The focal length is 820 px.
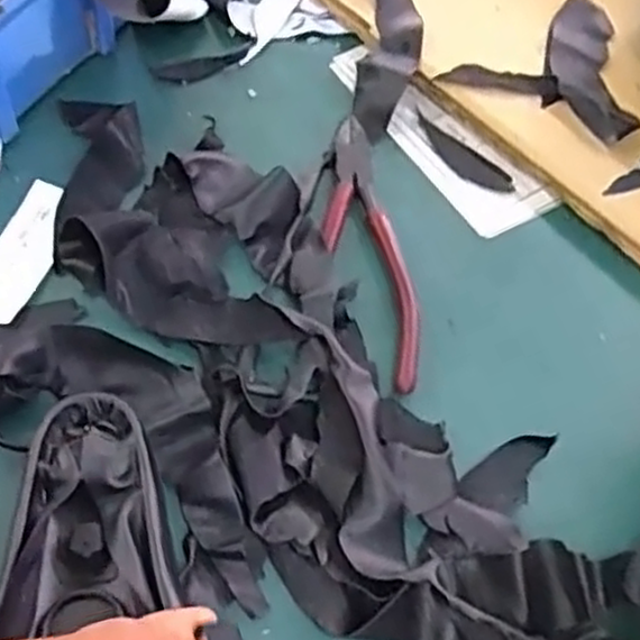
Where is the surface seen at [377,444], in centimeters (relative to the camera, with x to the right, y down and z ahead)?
(2.3, 5.4, 36.5)

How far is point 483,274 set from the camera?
43.7 cm

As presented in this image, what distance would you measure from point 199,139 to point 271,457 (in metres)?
0.19

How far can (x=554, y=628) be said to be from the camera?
34.9 centimetres

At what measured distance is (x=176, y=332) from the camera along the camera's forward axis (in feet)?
1.27

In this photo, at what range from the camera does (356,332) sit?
408 mm

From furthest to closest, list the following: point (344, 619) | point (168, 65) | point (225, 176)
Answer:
point (168, 65), point (225, 176), point (344, 619)

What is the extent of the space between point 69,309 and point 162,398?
0.240 ft

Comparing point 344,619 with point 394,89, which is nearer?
point 344,619

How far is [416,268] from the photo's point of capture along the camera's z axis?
428 mm

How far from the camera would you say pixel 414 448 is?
1.213ft

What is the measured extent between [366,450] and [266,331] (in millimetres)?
74

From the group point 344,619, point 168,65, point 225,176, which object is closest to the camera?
point 344,619

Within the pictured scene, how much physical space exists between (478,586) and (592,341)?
0.449ft

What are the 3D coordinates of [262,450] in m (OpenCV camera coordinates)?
(-0.026, 0.056, 0.352)

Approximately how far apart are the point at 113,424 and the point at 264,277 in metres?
0.12

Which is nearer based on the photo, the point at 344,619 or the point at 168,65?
the point at 344,619

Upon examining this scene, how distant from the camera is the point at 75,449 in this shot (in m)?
0.32

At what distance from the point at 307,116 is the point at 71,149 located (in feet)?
0.44

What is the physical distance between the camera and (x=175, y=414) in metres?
0.36

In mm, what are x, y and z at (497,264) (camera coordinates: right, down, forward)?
(87, -28, 442)

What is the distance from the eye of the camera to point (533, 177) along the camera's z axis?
46.9 centimetres
